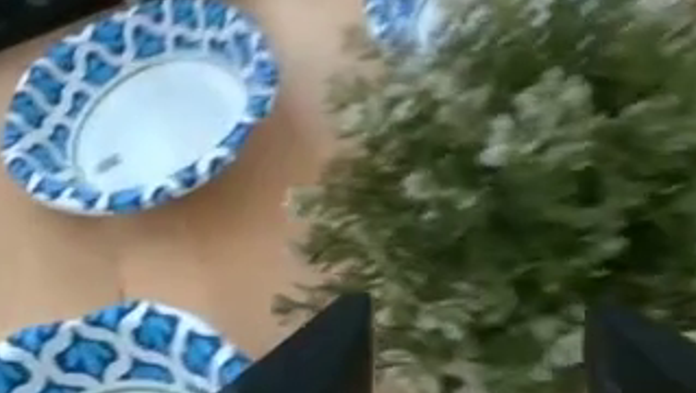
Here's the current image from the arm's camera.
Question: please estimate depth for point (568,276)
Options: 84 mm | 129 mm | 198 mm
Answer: 198 mm

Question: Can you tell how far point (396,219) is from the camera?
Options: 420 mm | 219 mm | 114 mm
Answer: 219 mm

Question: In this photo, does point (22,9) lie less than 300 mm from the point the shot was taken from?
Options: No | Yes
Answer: No

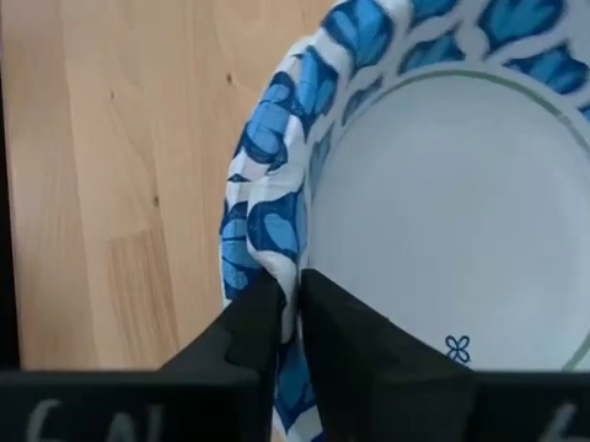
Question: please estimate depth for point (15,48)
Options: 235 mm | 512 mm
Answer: 235 mm

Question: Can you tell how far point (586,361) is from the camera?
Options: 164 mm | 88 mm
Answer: 164 mm

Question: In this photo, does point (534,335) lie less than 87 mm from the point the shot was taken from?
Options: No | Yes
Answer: No

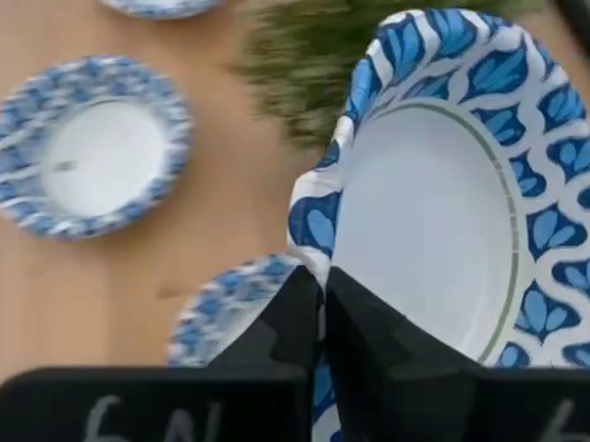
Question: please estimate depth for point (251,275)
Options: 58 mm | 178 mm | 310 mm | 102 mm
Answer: 310 mm

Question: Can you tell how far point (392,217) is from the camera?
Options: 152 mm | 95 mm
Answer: 152 mm

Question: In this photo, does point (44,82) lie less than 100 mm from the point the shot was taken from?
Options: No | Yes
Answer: No

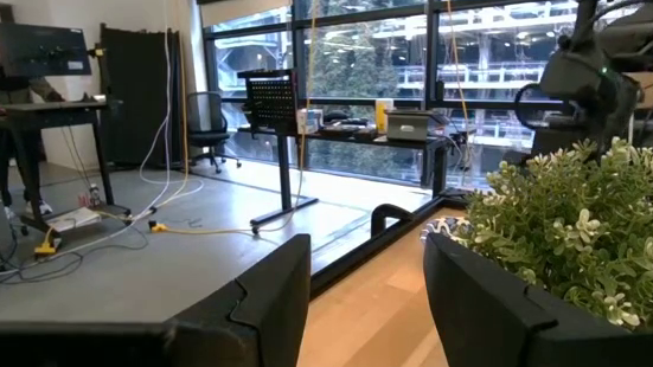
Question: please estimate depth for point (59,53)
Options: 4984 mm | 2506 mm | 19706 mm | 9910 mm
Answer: 2506 mm

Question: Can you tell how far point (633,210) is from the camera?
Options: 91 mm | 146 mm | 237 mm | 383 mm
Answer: 237 mm

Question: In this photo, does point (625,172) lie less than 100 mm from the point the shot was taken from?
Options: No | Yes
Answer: No

